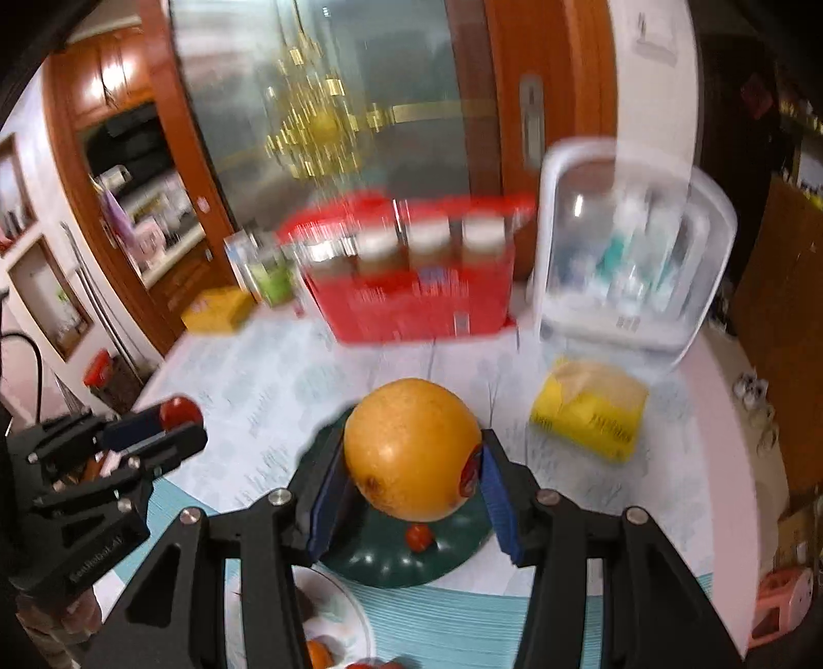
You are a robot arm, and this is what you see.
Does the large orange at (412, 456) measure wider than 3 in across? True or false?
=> False.
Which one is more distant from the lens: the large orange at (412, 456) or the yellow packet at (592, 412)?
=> The yellow packet.
